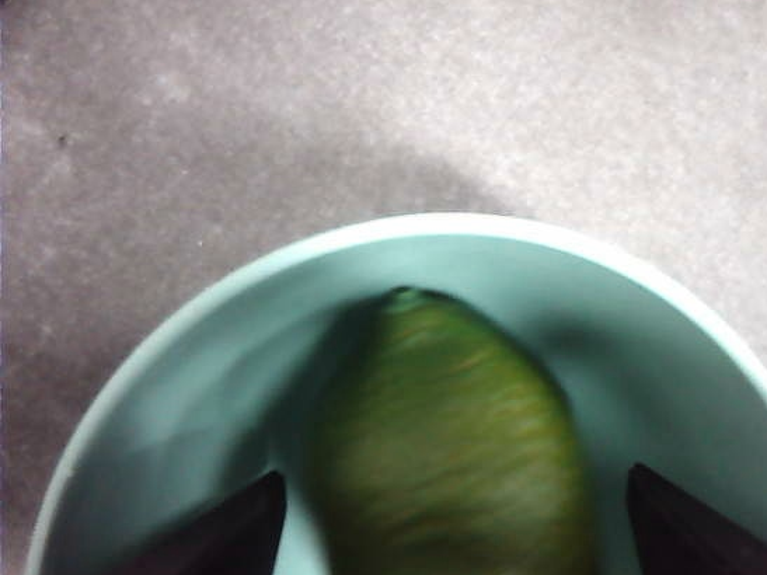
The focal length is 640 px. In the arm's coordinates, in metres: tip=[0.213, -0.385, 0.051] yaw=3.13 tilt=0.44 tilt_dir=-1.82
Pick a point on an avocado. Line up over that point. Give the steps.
Avocado: at (450, 494)
Going straight down, the gripper lands at: (464, 486)
Error right in the picture: about -0.004 m
Error up in the picture: about 0.003 m
Picture right, in the arm's axes = (cos(yaw), sin(yaw)) = (cos(3.13), sin(3.13)) = (-1.000, 0.012)
Picture up, in the arm's axes = (-sin(yaw), cos(yaw)) = (-0.012, -1.000)
Move = error right * picture right + error up * picture up = -0.004 * (-1.000, 0.012) + 0.003 * (-0.012, -1.000) = (0.004, -0.003) m
Goal = tip + move = (0.213, -0.385) + (0.004, -0.003) = (0.217, -0.388) m
Length of the move = sqrt(0.004^2 + (-0.003)^2) = 0.005 m
Lined up before moving (within 0.02 m)? 0.005 < 0.02, so yes
